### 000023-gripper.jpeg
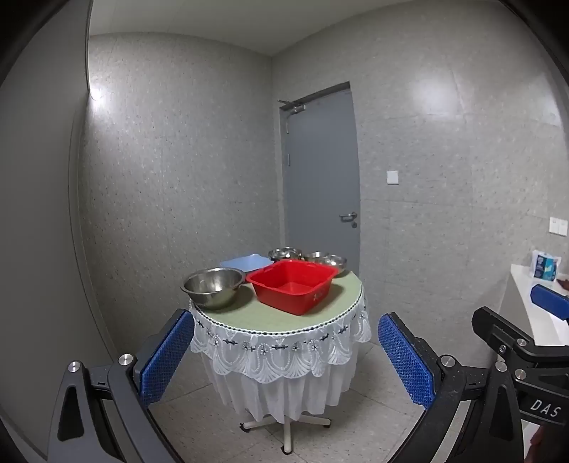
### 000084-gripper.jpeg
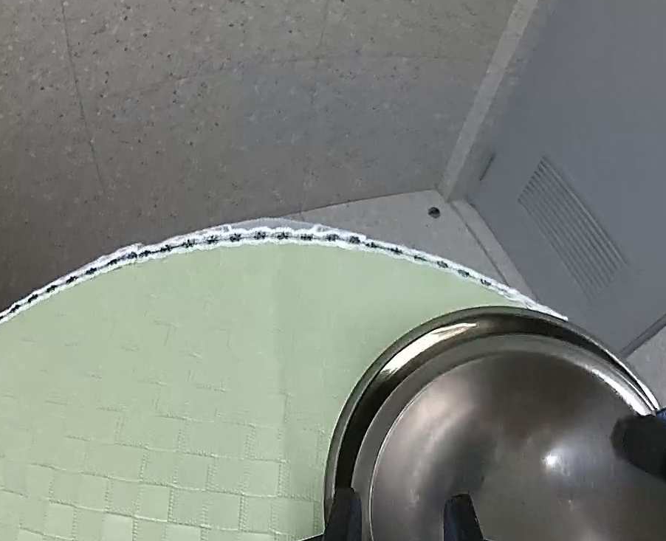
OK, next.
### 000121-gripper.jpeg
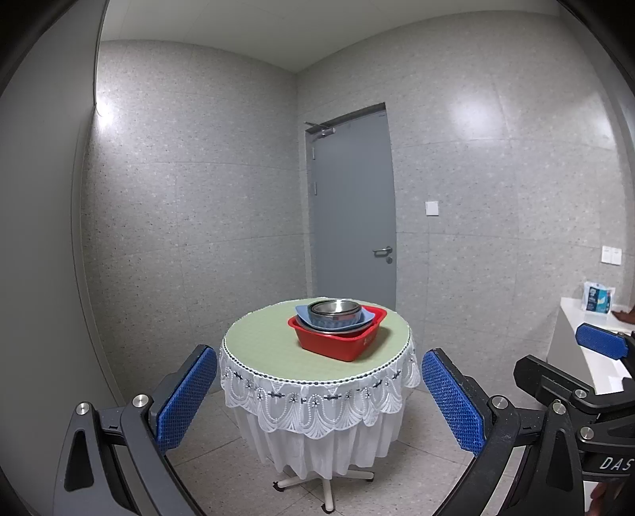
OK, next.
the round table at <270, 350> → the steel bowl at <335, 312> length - 23.2 centimeters.
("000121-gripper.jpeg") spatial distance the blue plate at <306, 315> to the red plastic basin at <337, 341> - 15.9 centimeters.
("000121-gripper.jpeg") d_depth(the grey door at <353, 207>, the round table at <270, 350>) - 134.5 centimeters.
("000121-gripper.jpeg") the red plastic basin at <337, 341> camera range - 62.6 centimeters.
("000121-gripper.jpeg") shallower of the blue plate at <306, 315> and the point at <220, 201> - The blue plate at <306, 315>.
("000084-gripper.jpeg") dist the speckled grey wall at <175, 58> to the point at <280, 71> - 25.4 centimeters.
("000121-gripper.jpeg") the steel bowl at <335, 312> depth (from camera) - 73.3 centimeters.
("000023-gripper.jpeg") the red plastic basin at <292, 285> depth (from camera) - 78.1 centimeters.
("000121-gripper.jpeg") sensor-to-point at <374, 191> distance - 190.8 centimeters.
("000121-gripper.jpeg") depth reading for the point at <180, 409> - 6.9 centimeters.
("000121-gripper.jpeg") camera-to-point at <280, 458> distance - 65.5 centimeters.
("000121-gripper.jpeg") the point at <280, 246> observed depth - 222.7 centimeters.
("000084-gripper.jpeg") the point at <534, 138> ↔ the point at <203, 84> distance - 96.2 centimeters.
